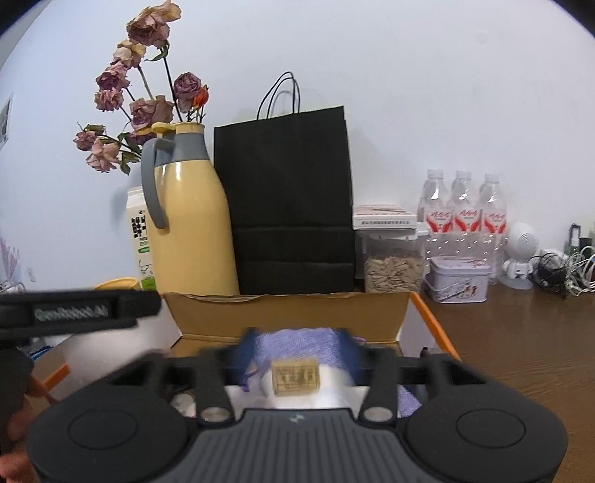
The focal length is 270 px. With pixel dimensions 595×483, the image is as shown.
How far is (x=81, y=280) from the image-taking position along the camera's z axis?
82.8cm

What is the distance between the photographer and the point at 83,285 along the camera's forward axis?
83.3 cm

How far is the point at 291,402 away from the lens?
0.532ft

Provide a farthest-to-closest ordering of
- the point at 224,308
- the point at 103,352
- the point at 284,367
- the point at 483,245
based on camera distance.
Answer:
the point at 483,245
the point at 224,308
the point at 103,352
the point at 284,367

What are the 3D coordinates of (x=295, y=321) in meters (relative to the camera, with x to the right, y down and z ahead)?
(-0.002, 0.063, 0.324)

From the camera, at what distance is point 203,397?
6.2cm

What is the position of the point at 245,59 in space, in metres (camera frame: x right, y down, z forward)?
(-0.119, -0.475, 0.486)

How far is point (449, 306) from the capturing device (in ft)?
1.324

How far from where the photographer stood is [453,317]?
369mm

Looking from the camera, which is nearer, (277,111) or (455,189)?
(455,189)

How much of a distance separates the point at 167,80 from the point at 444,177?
706 millimetres

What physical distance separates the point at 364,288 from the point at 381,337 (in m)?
0.157

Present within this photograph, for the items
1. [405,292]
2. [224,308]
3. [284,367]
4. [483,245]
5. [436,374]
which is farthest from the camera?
[483,245]

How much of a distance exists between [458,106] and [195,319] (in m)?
0.616

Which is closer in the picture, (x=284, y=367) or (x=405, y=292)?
(x=284, y=367)

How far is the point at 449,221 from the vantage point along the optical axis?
455 millimetres

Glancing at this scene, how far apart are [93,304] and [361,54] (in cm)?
61.2

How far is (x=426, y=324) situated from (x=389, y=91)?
464 millimetres

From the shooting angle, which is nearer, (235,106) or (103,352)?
(103,352)

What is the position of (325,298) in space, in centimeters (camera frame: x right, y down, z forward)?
(3.1, 3.4, 31.0)

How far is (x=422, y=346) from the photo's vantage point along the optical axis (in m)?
0.238

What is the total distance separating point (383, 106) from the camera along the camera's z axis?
0.465 meters

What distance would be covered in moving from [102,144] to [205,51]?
1.137 feet
